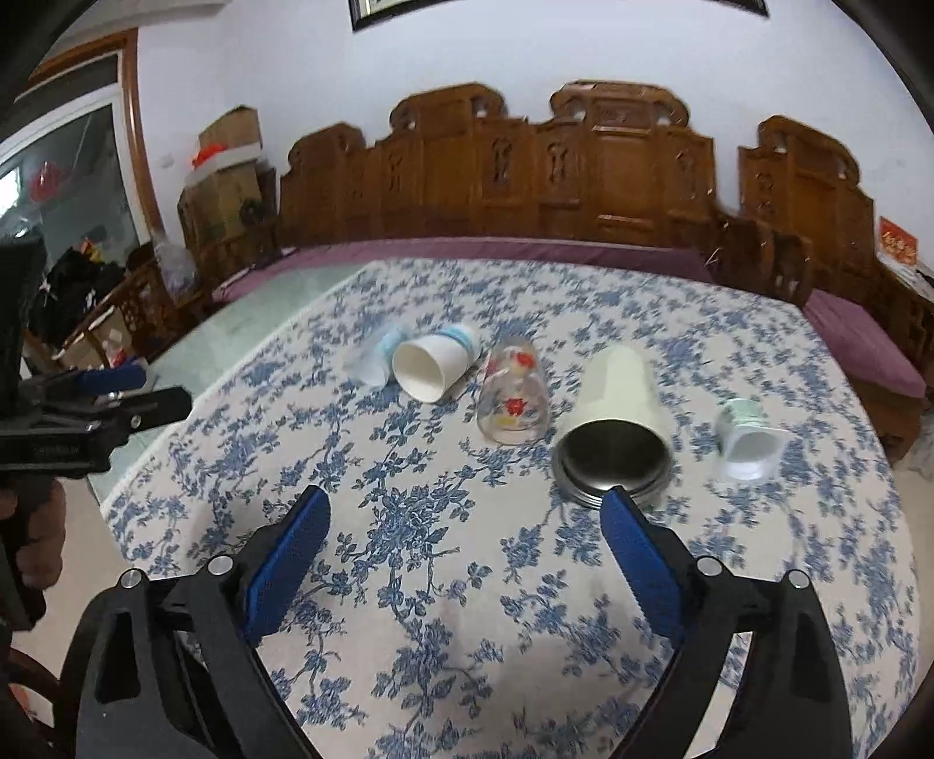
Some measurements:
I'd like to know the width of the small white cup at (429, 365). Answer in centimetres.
6.0

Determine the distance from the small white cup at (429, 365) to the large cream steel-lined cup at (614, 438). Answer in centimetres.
19.7

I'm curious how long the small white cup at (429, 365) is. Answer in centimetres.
10.0

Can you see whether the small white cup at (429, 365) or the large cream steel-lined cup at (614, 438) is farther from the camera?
small white cup

